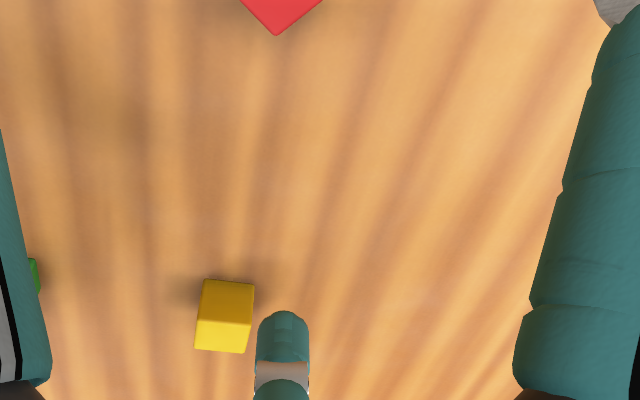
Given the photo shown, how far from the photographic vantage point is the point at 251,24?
224 mm

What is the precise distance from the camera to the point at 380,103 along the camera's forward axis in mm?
250

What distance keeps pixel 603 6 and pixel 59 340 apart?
38.9 cm

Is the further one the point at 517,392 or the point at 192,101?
the point at 517,392

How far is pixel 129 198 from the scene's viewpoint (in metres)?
0.29

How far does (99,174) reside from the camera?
0.28m

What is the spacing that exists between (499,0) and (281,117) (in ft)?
0.33

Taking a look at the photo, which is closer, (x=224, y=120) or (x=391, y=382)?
(x=224, y=120)

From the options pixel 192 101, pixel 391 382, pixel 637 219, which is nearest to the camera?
pixel 637 219

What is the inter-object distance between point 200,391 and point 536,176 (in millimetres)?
286

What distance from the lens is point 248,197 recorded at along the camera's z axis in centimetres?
28.8

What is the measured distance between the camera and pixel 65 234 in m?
0.30

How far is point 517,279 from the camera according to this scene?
338 millimetres

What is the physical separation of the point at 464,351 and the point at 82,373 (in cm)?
26.7

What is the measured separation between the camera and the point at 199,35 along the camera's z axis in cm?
22.6

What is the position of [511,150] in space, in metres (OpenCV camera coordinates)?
(0.090, -0.023, 0.270)

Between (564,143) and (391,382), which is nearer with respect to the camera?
(564,143)

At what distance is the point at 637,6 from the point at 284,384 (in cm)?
14.4

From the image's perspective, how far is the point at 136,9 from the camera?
0.22m

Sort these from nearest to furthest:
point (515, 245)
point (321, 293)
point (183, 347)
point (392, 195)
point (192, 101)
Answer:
point (192, 101), point (392, 195), point (515, 245), point (321, 293), point (183, 347)

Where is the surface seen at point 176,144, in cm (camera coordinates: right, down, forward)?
(-6.6, -2.5, 26.4)

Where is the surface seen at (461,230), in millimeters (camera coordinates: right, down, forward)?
(76, 16, 308)

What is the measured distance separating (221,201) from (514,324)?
209mm
